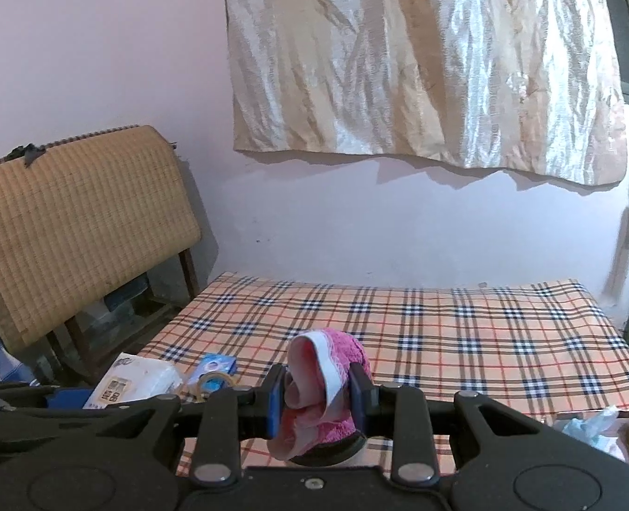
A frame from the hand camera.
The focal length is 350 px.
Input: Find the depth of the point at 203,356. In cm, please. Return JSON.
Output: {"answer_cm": 53.6}
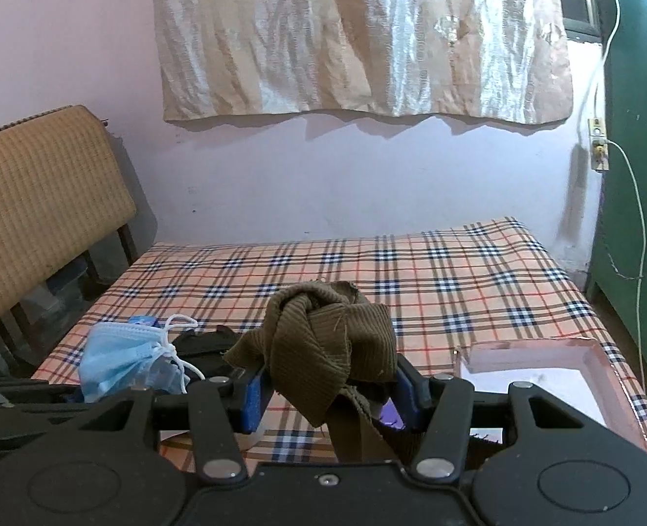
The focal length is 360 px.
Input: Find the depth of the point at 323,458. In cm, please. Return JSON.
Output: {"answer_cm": 31.2}
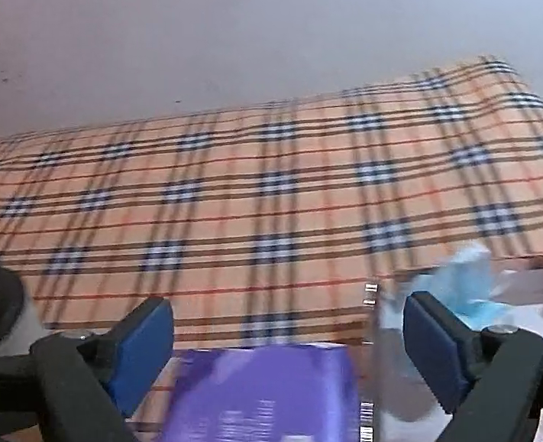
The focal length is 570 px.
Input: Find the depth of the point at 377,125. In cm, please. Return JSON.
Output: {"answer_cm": 60.4}
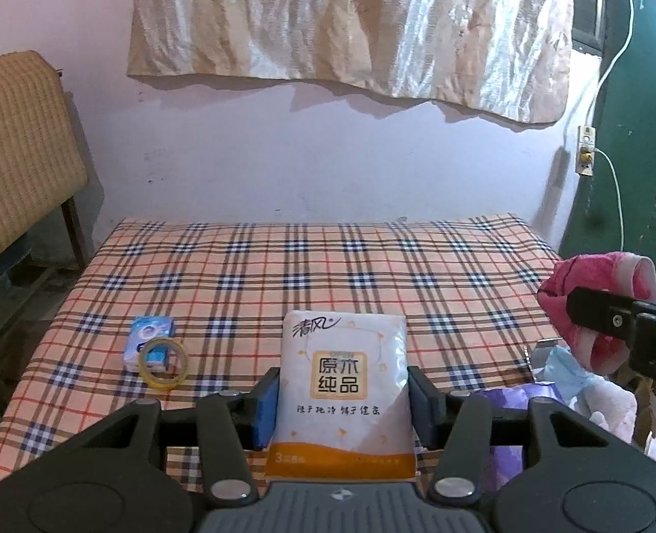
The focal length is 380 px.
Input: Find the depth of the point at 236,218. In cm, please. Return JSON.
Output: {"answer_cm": 112.5}
